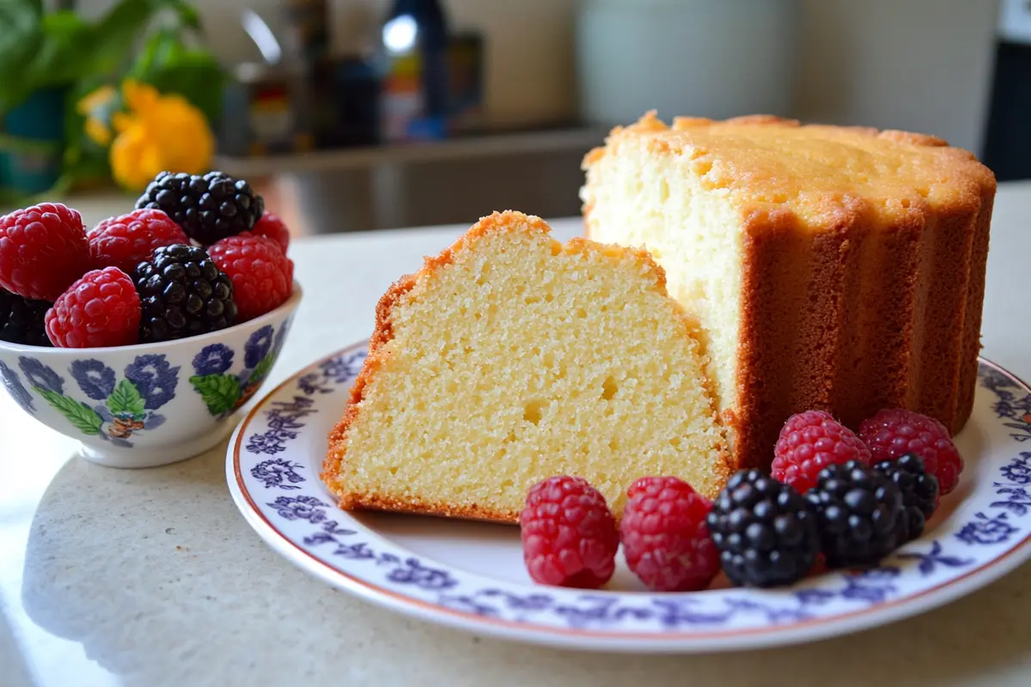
front-most of the red raspberry seen at (668, 536), the dark blackberry seen at (204, 204) = The red raspberry.
the dark blackberry seen at (204, 204) actual length = 3.0 cm.
the pound cake seen at (522, 379) - width = 8.6 cm.
estimated width of the red raspberry seen at (668, 536) = 2.0 cm.
depth reading for the pound cake seen at (522, 379) = 33.4 cm.
